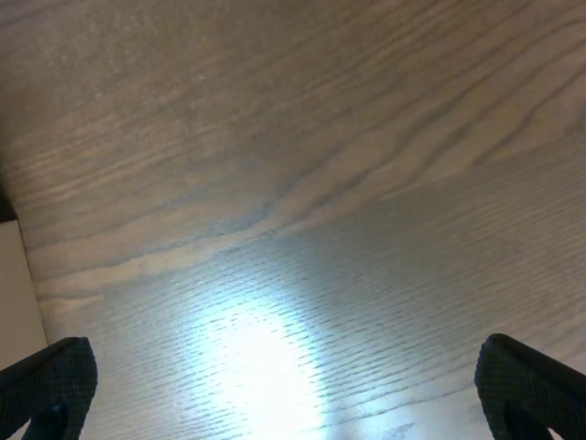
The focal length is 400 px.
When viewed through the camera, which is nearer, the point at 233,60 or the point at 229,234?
the point at 233,60

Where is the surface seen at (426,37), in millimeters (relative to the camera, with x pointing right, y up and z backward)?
(87, 119, -263)

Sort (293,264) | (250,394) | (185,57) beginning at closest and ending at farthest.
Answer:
1. (185,57)
2. (293,264)
3. (250,394)

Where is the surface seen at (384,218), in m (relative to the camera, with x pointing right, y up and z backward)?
(0.065, 0.001, -0.287)

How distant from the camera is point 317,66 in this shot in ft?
0.874

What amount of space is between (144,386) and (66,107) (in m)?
0.216

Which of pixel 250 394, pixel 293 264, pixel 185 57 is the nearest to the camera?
pixel 185 57

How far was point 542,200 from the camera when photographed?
285 mm

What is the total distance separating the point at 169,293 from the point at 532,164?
0.901 ft

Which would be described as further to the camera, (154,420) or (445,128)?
(154,420)

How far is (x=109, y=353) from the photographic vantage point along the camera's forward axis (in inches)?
12.12

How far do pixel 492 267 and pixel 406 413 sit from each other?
0.133m

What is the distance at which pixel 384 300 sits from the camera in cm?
30.0

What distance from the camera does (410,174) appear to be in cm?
28.1

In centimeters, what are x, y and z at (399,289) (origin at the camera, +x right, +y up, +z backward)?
(7.8, -5.1, -29.8)

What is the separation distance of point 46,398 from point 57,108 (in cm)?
25.1

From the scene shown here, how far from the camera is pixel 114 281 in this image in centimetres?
29.6

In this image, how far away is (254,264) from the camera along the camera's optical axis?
0.294 metres

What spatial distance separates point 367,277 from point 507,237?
10.4 centimetres

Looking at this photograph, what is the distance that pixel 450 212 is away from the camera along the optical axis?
28.7cm

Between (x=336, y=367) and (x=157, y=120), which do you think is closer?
(x=157, y=120)

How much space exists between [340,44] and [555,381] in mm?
241

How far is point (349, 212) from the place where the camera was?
11.27 inches
